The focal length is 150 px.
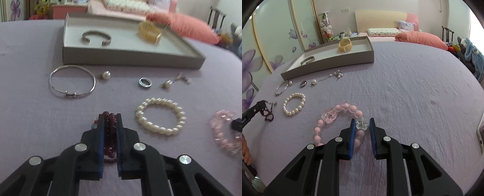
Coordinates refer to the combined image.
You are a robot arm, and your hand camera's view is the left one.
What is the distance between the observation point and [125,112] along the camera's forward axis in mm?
195

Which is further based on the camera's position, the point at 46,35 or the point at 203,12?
the point at 203,12

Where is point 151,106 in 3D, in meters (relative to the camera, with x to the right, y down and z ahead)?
(0.044, 0.013, 0.215)

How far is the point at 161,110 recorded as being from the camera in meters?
0.214

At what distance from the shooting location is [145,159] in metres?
0.066

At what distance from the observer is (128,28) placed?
0.409m

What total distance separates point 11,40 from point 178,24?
4.296 ft

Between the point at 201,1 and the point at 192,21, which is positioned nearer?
the point at 192,21

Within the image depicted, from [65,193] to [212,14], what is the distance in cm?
308.2

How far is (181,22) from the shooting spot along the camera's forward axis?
116.7 cm

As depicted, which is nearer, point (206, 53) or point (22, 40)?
point (22, 40)

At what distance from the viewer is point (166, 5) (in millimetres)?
1958

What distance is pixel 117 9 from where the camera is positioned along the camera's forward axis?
62.44 inches

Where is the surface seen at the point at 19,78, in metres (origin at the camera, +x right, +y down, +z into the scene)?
(-0.156, -0.027, 0.188)

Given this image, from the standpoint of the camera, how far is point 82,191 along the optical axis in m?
0.117

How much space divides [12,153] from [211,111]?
0.307 meters

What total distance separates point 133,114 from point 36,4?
2137 mm
